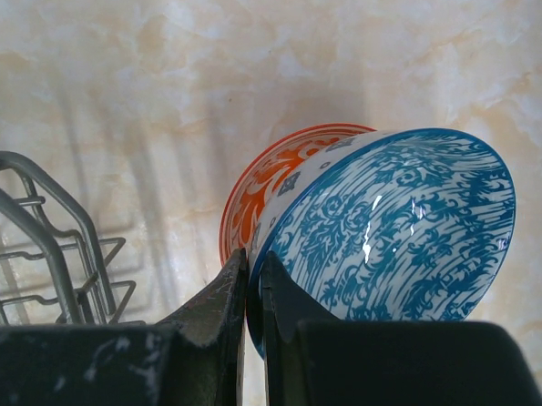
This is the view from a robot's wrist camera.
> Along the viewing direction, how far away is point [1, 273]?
roughly 21.4cm
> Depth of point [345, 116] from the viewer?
roughly 22.5cm
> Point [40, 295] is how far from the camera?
roughly 22.1cm
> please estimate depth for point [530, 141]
roughly 25.2cm
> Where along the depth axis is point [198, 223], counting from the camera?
roughly 22.8cm
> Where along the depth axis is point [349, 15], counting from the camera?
roughly 21.1cm
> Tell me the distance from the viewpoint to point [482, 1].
roughly 22.1cm
